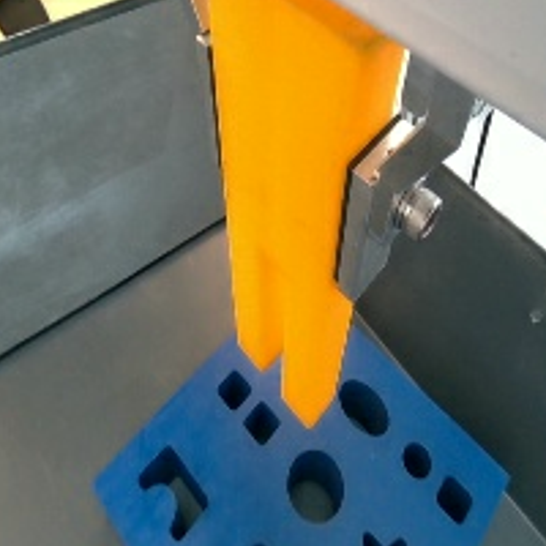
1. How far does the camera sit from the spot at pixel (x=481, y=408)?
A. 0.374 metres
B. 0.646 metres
A
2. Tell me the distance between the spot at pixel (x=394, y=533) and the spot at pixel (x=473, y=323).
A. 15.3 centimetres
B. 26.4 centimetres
A
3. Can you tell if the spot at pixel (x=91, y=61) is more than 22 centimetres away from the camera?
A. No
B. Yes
B
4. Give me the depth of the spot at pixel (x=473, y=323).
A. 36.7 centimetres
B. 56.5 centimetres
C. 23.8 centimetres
A
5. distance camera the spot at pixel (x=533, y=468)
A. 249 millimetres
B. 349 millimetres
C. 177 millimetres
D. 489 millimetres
B
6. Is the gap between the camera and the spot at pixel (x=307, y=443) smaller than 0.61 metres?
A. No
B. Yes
B
